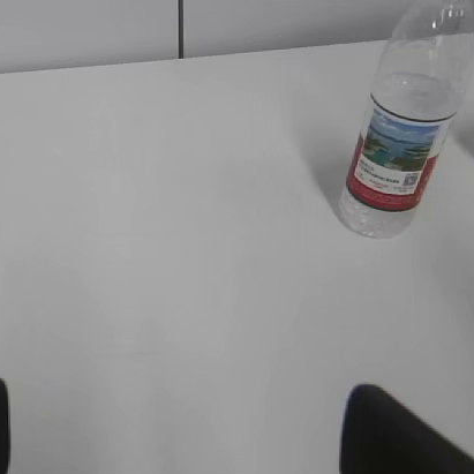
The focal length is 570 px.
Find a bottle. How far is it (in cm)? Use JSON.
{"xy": [422, 75], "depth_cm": 38.3}
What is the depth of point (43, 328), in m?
0.435
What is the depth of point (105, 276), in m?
0.469
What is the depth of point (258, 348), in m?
0.417
